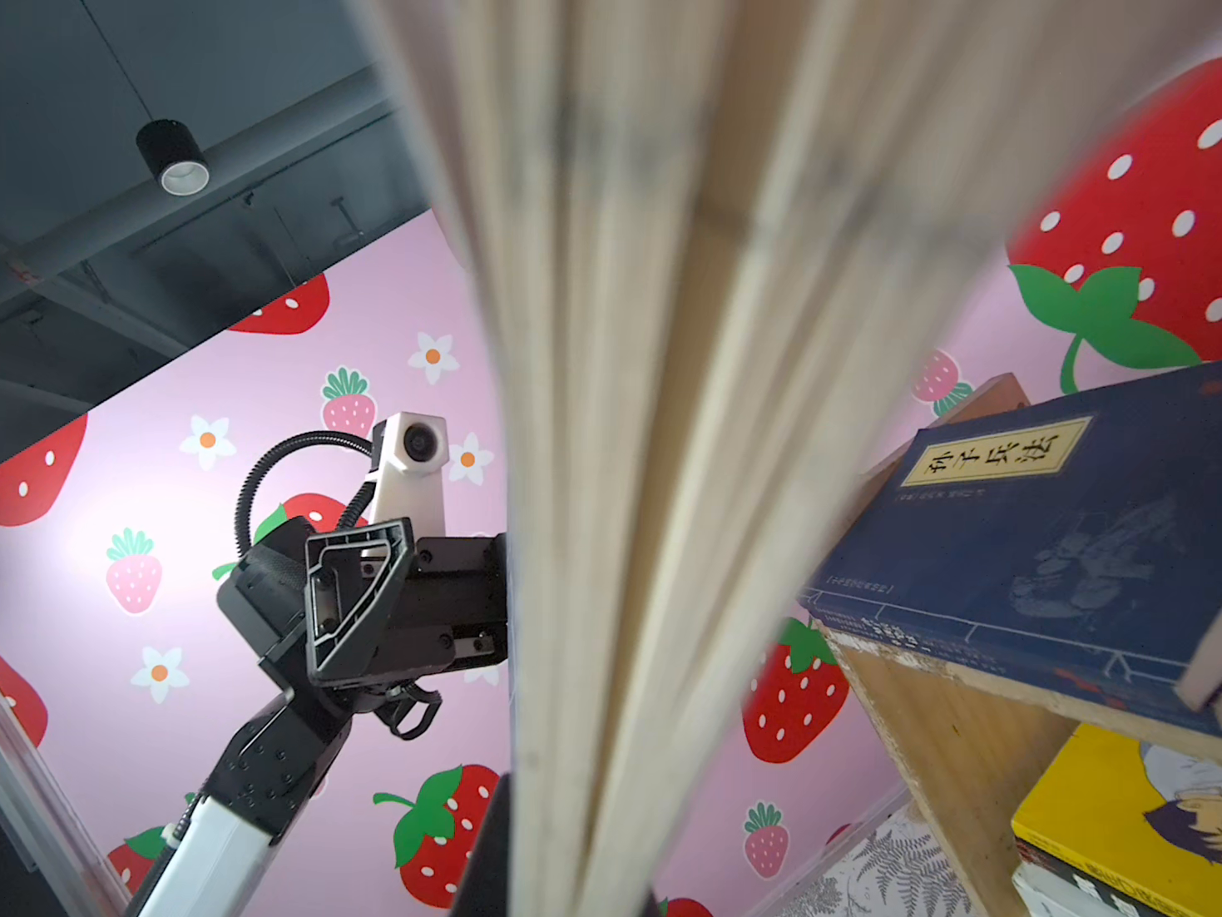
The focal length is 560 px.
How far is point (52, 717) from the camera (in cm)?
65.6
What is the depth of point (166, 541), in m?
0.677
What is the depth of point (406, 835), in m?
0.703
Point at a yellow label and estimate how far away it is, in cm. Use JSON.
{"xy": [1022, 452], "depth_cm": 26.4}
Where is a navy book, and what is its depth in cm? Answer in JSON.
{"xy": [1044, 556], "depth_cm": 21.5}
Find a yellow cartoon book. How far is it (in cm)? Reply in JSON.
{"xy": [1166, 834], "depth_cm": 28.1}
